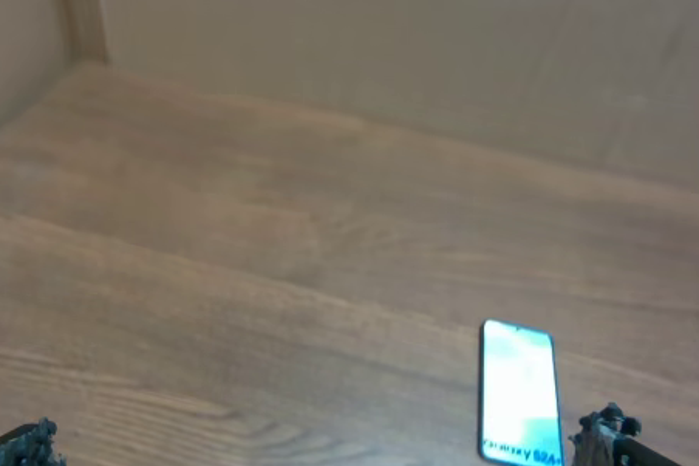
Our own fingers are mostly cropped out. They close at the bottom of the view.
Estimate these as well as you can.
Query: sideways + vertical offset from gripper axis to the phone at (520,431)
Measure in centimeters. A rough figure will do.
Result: Aligning the claw with the phone at (520,431) in the end effector's frame takes 21 cm to the right and 27 cm down.
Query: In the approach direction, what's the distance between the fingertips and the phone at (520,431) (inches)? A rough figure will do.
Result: Counting only the direction the gripper points, the phone at (520,431) is ahead of the jaw tips by 11 in.
